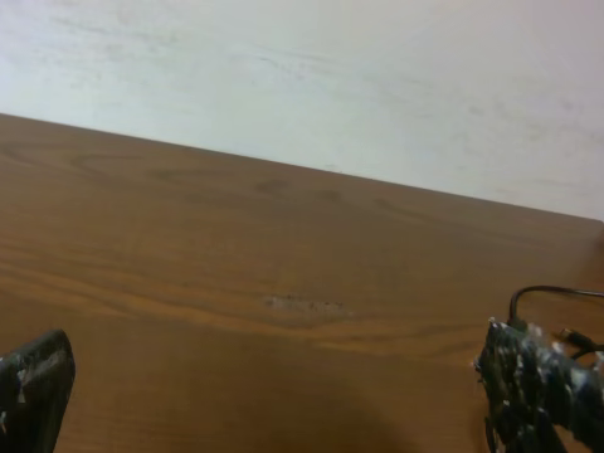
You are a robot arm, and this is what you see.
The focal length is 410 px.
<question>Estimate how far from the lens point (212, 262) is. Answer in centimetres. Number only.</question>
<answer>38.6</answer>
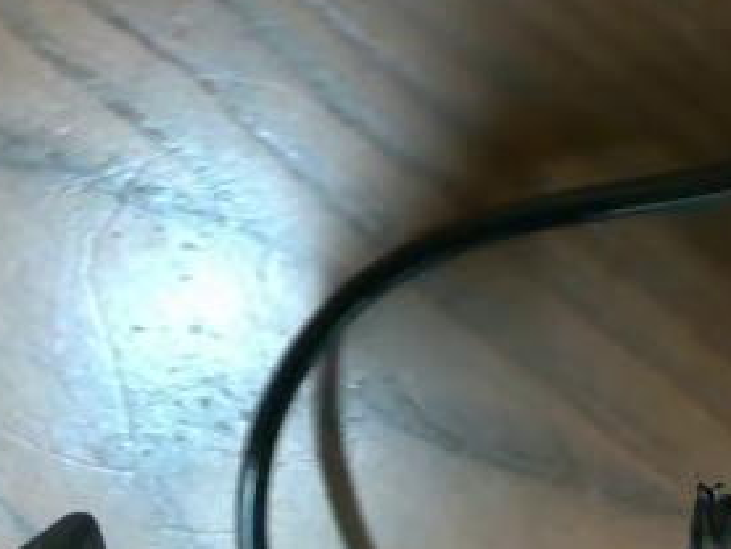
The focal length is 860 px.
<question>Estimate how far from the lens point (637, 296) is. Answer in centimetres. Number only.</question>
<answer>12.3</answer>
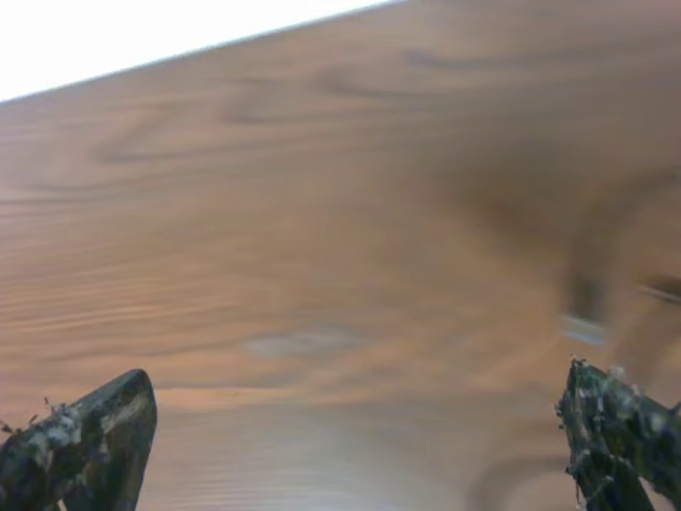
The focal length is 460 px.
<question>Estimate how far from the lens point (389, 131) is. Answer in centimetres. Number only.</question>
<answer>38.6</answer>
